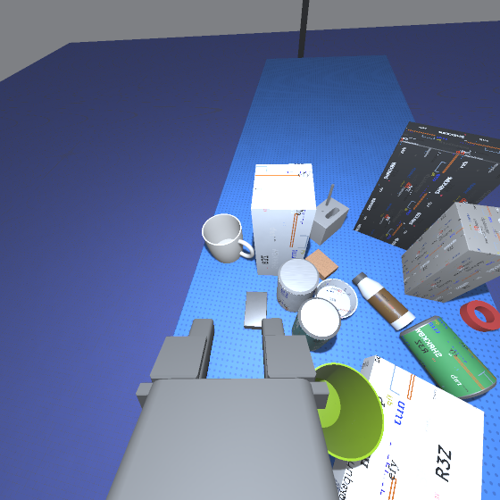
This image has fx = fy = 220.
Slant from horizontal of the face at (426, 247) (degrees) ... 90
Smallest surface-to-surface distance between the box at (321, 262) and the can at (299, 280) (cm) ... 4
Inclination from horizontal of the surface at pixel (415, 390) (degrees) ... 0
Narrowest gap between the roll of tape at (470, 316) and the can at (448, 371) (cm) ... 7
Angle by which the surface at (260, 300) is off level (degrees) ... 0
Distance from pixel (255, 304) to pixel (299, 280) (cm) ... 12
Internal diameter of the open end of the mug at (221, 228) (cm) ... 8
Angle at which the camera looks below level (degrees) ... 57
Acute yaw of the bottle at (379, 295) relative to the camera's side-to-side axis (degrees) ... 58
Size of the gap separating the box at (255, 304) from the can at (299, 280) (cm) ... 2
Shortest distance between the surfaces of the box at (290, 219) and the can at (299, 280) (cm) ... 1
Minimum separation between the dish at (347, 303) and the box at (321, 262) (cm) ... 1
